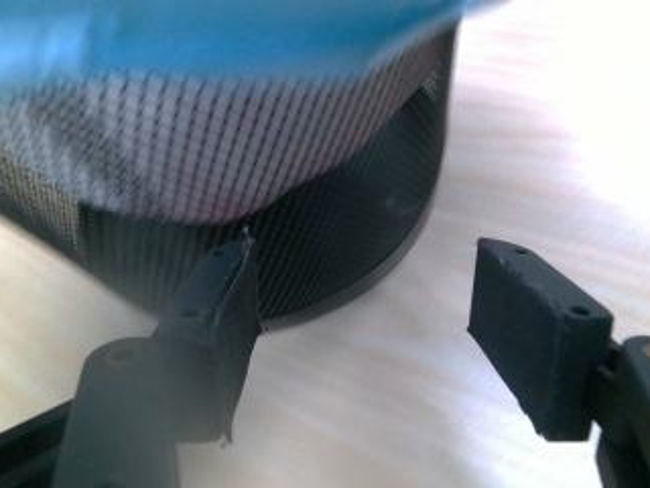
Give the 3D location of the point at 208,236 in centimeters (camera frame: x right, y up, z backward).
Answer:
(-4.0, 0.2, -15.3)

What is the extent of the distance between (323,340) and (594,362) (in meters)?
0.123

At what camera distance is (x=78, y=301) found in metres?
0.226

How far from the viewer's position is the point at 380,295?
18.9cm

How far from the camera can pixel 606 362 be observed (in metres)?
0.071

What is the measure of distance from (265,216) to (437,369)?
8.7cm

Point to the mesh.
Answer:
(254, 161)

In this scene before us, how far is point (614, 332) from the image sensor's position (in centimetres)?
16.2

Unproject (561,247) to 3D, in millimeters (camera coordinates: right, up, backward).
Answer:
(100, -1, -185)

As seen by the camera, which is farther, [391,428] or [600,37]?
[600,37]

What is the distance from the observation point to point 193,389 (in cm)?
7.3

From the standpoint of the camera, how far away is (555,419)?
0.075 m

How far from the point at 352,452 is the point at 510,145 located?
16.3 cm

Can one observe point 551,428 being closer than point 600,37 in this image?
Yes

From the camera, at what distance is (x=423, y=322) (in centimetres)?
17.9

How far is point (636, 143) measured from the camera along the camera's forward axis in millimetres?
208

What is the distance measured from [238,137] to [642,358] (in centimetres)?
10.6

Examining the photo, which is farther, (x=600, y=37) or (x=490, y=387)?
(x=600, y=37)
